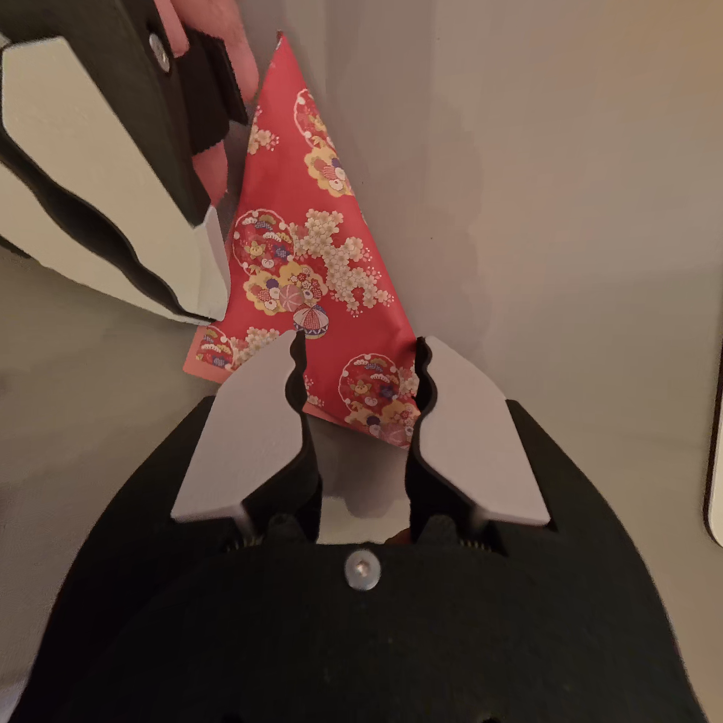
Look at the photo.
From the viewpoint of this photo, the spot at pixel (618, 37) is 15 cm away.
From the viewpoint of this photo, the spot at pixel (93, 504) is 15 cm away.
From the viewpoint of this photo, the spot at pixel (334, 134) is 14 cm away.
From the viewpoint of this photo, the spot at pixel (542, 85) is 15 cm away.
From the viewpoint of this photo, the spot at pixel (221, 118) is 10 cm away.
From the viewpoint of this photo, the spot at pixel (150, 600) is 5 cm away.
